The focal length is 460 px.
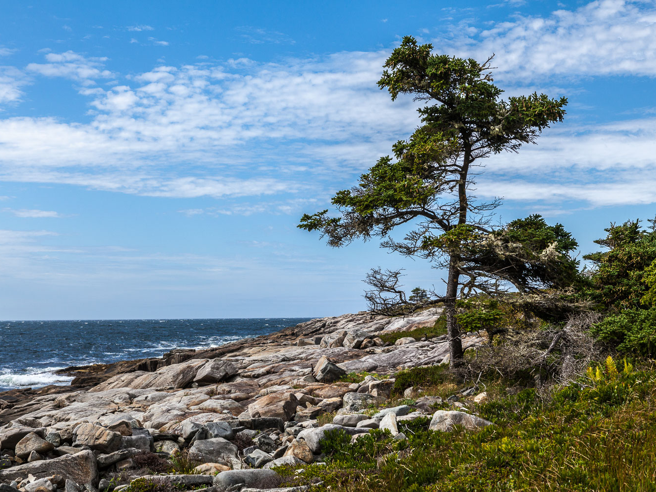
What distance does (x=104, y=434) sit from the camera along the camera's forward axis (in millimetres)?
9754

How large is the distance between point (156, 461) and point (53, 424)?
863 cm

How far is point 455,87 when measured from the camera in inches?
628

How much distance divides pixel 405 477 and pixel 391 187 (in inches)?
400

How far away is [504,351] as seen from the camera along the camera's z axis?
1366 centimetres

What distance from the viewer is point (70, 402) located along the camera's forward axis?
22092 millimetres

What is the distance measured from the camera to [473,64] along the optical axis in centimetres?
1590

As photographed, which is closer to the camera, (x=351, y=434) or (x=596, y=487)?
(x=596, y=487)

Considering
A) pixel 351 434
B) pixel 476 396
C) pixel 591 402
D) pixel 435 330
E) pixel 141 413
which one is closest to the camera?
pixel 591 402

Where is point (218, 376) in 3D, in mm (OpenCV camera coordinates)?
(-5017, 5974, 20861)

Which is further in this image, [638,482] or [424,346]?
[424,346]

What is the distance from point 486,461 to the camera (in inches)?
245

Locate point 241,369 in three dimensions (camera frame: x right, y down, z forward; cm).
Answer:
(-438, 629, 2311)

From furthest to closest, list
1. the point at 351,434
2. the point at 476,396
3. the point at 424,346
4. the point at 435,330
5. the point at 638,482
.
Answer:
1. the point at 435,330
2. the point at 424,346
3. the point at 476,396
4. the point at 351,434
5. the point at 638,482

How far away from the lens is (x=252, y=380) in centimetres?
2025

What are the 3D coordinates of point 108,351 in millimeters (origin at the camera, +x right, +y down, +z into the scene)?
(-28626, 13766, 58998)

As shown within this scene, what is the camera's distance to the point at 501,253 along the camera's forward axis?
14064mm

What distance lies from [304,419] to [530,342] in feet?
22.7

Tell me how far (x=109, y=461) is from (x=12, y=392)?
26865mm

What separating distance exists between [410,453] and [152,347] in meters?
63.4

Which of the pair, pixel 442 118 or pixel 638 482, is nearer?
pixel 638 482

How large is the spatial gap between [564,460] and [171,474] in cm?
666

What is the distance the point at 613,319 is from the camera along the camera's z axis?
40.3ft
